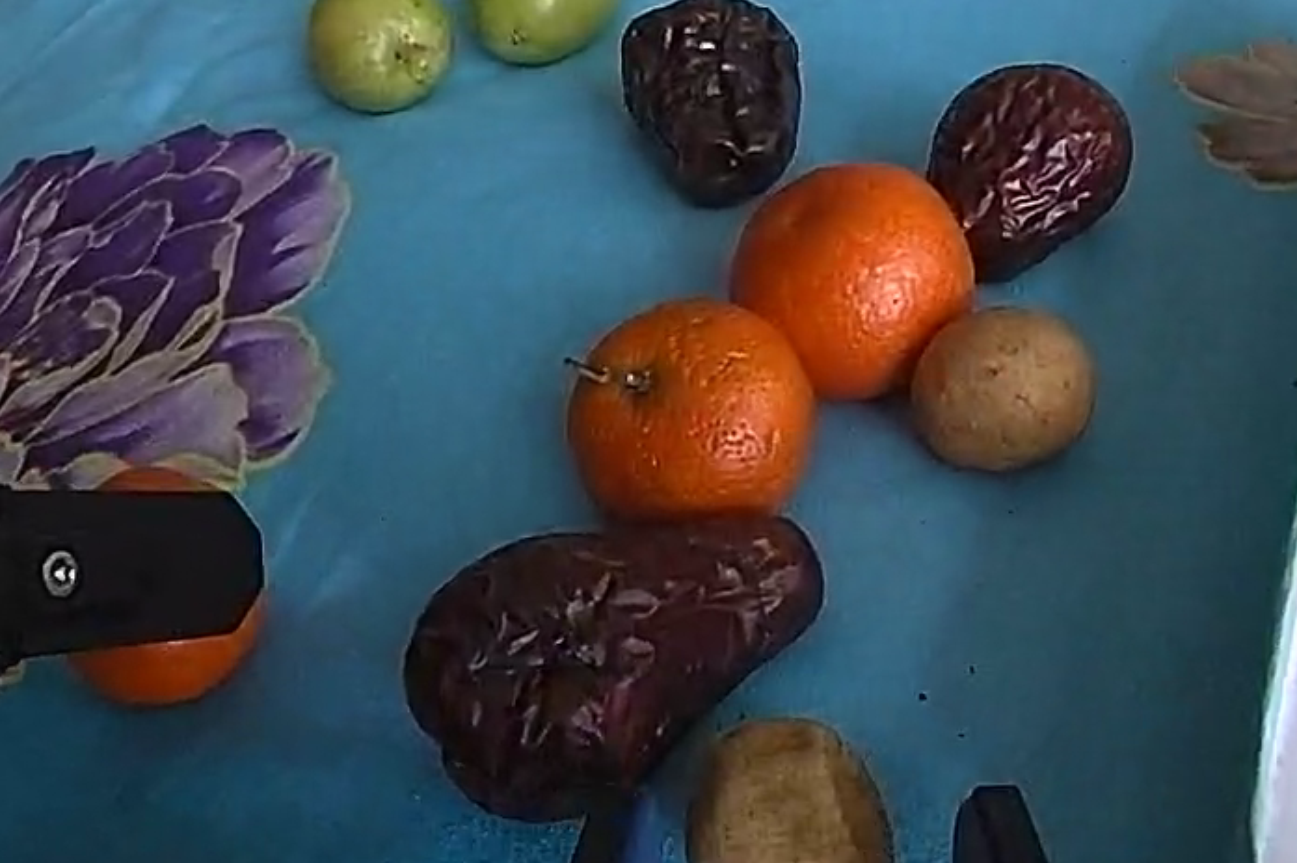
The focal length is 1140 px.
How wide is the wrinkled brown date at column 568, row 655 where the fingers would close on it? -> approx. 2.9 cm
When you look at this picture and think about how far things are from the camera, which would you say is nearer, the dark wrinkled date at column 711, row 67 or the wrinkled brown date at column 568, row 655? -> the wrinkled brown date
How far away from the viewer does the small brown fruit at column 784, row 823 sit? -> approx. 12.0 cm
What's the overall length of the wrinkled brown date at column 568, row 655? -> approx. 5.3 cm
